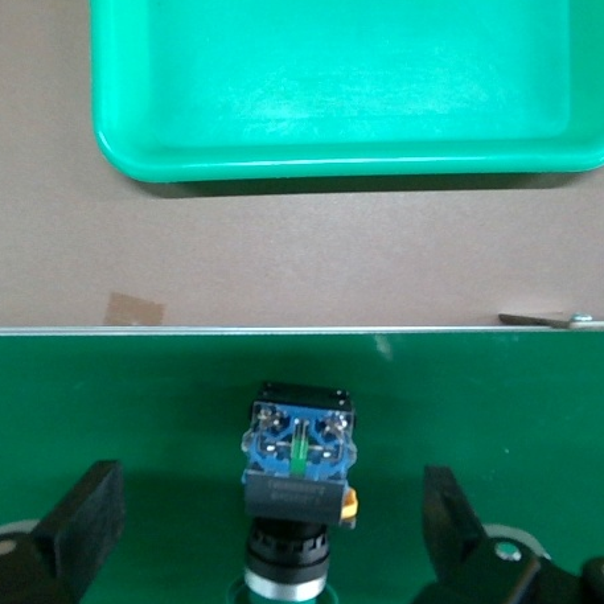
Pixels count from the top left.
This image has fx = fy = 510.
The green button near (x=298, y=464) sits 0.024 m from the gripper's fingertips.
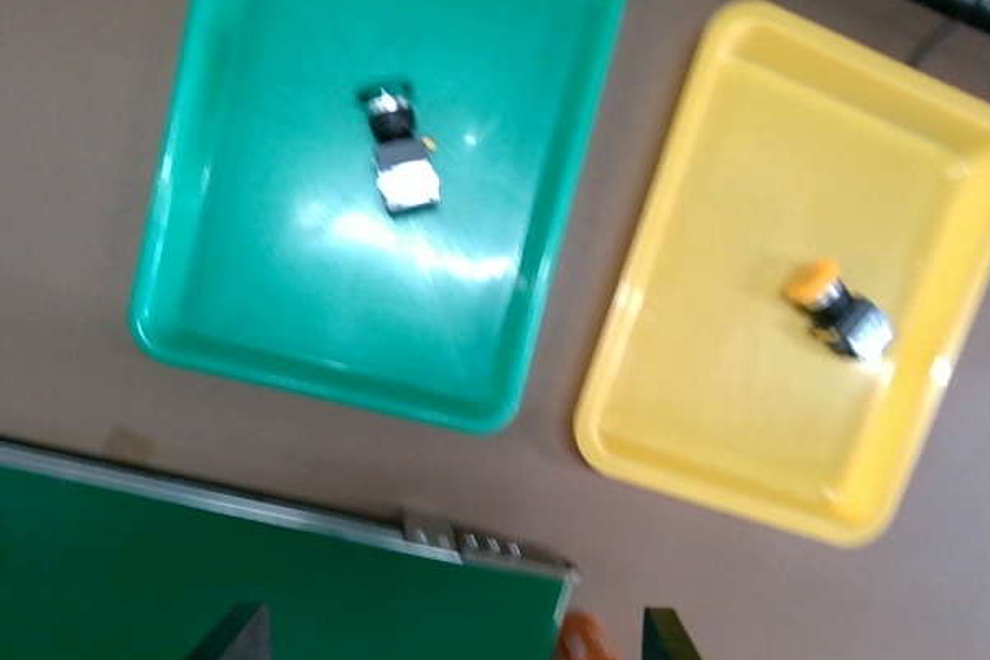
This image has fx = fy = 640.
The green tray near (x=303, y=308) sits 0.313 m from the gripper's fingertips.
